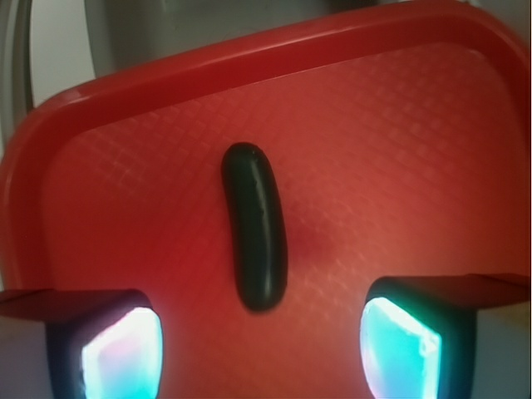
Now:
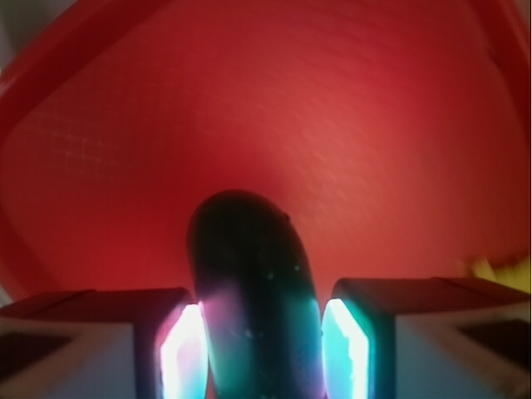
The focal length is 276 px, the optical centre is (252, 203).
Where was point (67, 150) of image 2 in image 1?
[109, 174]
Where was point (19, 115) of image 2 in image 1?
[80, 127]
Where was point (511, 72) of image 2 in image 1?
out of view
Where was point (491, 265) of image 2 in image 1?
out of view
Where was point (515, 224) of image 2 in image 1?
out of view
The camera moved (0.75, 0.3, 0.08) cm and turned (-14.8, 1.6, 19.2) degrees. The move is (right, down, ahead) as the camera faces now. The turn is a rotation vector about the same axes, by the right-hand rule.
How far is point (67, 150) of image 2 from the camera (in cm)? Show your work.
Same point in image 1: (109, 174)
Lens distortion: too large to triangulate
Estimated depth: about 13.6 cm
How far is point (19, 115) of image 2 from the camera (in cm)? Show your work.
Same point in image 1: (80, 127)
Lens distortion: too large to triangulate
Estimated depth: about 13.0 cm
